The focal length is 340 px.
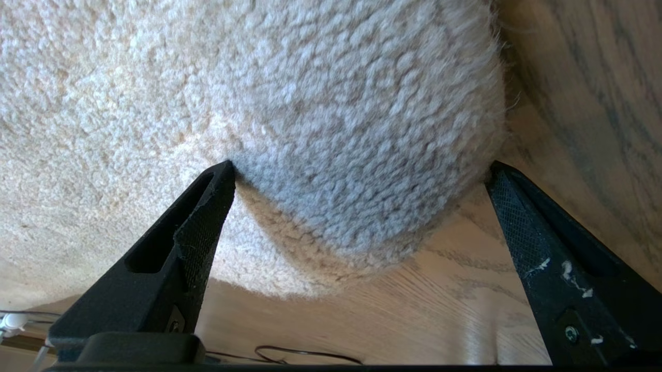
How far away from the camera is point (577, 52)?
3.75 inches

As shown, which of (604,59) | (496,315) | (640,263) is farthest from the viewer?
(496,315)

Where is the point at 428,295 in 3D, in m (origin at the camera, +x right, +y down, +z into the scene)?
(0.087, 0.090, 0.296)

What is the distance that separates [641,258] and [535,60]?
17.1 cm

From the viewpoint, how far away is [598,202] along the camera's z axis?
0.505 feet

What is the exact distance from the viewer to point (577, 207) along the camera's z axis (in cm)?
15.9

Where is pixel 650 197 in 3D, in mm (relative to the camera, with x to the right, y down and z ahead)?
(142, 1, 147)

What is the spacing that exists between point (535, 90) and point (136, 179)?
17.3 centimetres

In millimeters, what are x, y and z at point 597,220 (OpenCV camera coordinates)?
(134, 13, 166)

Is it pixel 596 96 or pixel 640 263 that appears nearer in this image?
pixel 596 96

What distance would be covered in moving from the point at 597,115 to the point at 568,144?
1.6cm

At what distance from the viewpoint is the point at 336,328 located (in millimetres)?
453

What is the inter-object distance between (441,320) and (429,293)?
8.8 cm

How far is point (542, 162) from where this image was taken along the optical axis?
13.6cm

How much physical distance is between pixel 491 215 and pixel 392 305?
193 mm

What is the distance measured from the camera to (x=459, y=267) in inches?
9.22

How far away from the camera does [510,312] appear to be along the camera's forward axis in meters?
0.301

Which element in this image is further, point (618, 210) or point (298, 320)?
point (298, 320)

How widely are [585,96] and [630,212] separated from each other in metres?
0.089

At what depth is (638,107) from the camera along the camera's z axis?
0.356ft

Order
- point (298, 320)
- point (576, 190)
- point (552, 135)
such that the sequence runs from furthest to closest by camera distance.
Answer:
1. point (298, 320)
2. point (576, 190)
3. point (552, 135)

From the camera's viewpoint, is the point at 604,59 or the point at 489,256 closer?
the point at 604,59

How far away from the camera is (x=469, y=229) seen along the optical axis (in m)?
0.186
